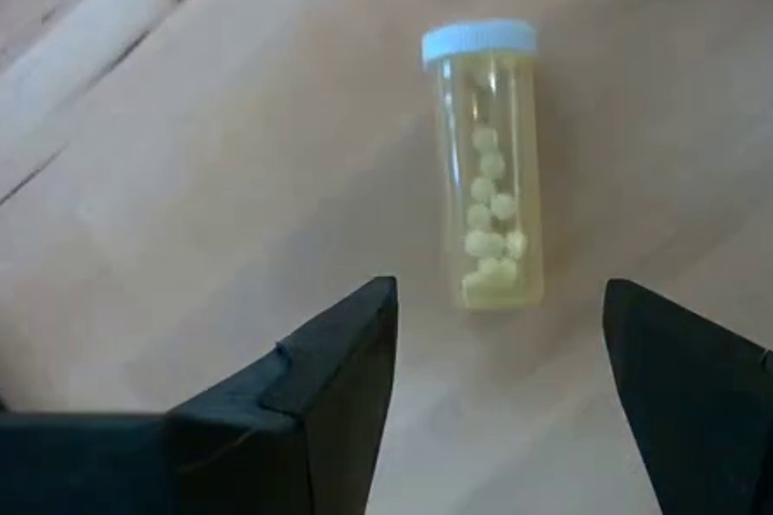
The camera is separated from the yellow medicine bottle seen at (486, 171) by 5.7 in.
Relative to where the gripper currently aims, the yellow medicine bottle seen at (486, 171) lies 0.1 in to the left and 0.6 in up.
